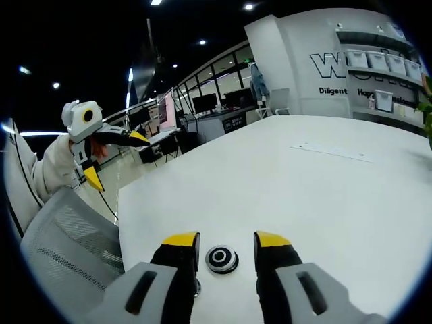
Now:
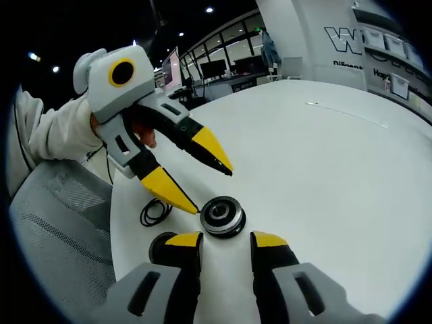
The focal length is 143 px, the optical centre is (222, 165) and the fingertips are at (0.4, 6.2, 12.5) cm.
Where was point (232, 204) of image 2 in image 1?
[228, 251]
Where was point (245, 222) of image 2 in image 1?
[238, 262]
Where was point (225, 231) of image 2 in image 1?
[224, 269]
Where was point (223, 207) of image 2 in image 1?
[221, 253]
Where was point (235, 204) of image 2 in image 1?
[230, 251]
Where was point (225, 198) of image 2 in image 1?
[223, 247]
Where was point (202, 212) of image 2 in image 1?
[206, 255]
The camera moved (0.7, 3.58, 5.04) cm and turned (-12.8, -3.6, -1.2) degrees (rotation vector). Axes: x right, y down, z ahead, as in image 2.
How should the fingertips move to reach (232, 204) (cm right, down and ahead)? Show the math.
Same point in image 1: (228, 251)
Lens distortion: too large to triangulate
Estimated depth ≈ 13.2 cm
Right of the camera = (x − centre x) × depth ÷ focal length = (232 − 222) × 13.2 ÷ 143 = 0.9 cm
Down from the camera = (y − centre y) × depth ÷ focal length = (204 − 165) × 13.2 ÷ 143 = 3.6 cm
From the fingertips = (right, down, depth) − fingertips = (0.9, 3.6, 13.2) − (0.4, 6.2, 12.5) = (0.5, -2.6, 0.7) cm
Between the fingers? no
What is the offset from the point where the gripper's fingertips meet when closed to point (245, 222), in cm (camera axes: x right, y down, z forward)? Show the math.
Same point in image 1: (238, 262)
Lens distortion: too large to triangulate
Estimated depth ≈ 13.1 cm
Right of the camera ≈ 2.2 cm
Down from the camera ≈ 5.5 cm
From the fingertips = (right, down, depth) − fingertips = (2.2, 5.5, 13.1) − (0.4, 6.2, 12.5) = (1.8, -0.7, 0.6) cm
Between the fingers? maybe
